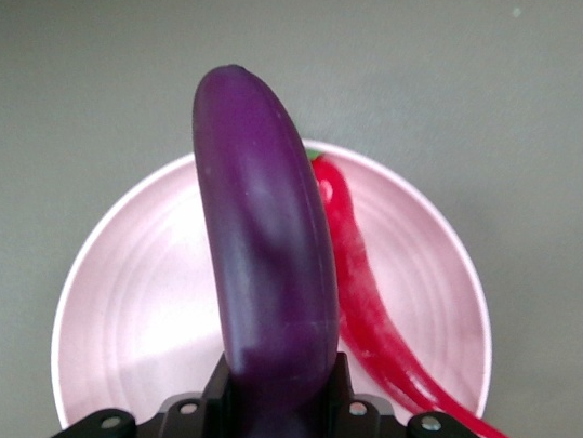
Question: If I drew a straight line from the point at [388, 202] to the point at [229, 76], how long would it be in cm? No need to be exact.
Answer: In the real scene, the point at [388, 202] and the point at [229, 76] are separated by 10cm, point to point.

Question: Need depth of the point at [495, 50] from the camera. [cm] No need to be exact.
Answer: Relative to the camera, the point at [495, 50] sits at a depth of 21cm.

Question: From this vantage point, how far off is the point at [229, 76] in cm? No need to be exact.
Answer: The range from the camera to the point at [229, 76] is 13cm.

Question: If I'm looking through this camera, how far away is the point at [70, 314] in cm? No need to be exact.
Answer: The z-distance from the camera to the point at [70, 314] is 19cm.

